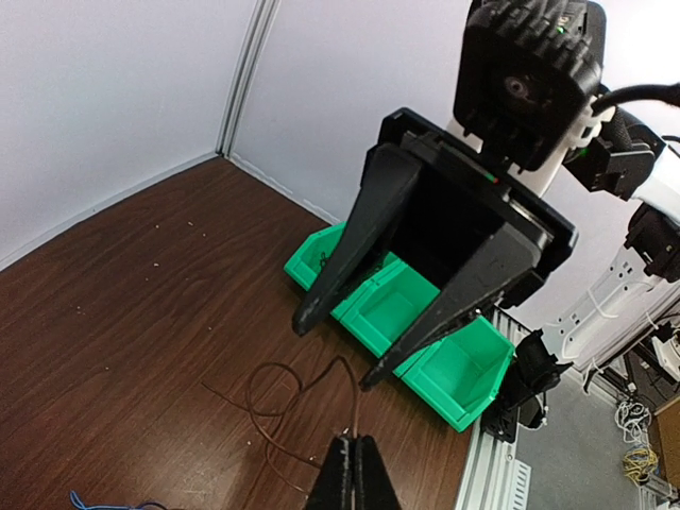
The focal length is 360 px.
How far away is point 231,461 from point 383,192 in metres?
0.349

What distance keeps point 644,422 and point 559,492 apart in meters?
0.384

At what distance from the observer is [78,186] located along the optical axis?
0.456 meters

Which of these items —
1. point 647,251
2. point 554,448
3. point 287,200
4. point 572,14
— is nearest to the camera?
point 572,14

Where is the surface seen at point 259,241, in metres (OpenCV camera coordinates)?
(-0.155, -0.042, 0.607)

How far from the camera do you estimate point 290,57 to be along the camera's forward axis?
63.4 cm

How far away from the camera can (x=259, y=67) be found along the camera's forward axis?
669 mm

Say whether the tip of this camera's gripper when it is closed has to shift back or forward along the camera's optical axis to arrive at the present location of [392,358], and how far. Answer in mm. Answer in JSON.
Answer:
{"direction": "forward", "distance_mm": 26}

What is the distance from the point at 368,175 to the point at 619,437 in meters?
0.869

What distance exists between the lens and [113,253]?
1.509 feet

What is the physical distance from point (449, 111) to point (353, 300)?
1.221 ft

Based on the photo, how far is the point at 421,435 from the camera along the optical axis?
0.457 meters

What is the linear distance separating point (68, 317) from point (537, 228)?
1.650 feet

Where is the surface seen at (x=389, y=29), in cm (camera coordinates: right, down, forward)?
(7.2, -42.0, 53.9)

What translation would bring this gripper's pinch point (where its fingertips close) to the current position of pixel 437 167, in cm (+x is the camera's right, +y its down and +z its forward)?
(3.5, -9.3, 4.6)

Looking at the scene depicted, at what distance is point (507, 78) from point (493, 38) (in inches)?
0.57

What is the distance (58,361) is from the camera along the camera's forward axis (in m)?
0.320

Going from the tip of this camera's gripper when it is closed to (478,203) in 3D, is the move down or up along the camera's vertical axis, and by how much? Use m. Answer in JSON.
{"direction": "up", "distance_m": 0.078}

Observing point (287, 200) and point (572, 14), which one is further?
point (287, 200)

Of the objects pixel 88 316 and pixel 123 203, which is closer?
pixel 88 316

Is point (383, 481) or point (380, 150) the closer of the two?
point (383, 481)

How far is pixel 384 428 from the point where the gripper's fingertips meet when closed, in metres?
0.391

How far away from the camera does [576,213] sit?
56.9 cm

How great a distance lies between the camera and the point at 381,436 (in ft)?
1.428

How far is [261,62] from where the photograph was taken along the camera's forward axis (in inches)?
26.00

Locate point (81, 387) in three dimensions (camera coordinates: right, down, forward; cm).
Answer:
(-30.8, 14.0, 31.6)

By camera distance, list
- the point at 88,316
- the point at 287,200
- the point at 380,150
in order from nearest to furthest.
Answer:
the point at 380,150 → the point at 88,316 → the point at 287,200
